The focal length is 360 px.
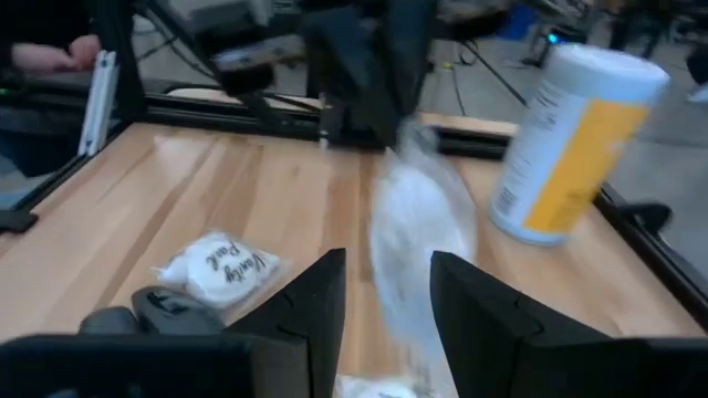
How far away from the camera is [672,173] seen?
8.980 feet

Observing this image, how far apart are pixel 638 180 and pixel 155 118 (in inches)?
122.17

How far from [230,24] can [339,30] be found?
5.4cm

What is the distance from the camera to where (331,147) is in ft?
1.933

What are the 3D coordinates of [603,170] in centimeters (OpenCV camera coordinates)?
(27.3, -3.3, 39.1)

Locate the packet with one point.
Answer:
(418, 249)

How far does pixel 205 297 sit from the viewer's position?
305 millimetres

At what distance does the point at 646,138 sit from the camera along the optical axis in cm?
322.8

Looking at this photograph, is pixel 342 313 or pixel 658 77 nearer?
pixel 342 313

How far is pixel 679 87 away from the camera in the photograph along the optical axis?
4.346 metres

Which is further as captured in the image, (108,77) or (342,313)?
(108,77)

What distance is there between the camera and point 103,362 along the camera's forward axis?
0.118ft

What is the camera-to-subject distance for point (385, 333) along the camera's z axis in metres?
0.325

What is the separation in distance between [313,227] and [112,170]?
280 millimetres

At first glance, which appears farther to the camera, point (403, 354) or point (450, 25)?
point (403, 354)

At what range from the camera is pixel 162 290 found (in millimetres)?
303

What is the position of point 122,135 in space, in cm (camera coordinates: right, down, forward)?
(-35.1, -9.9, 54.3)

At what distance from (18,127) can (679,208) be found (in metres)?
3.214
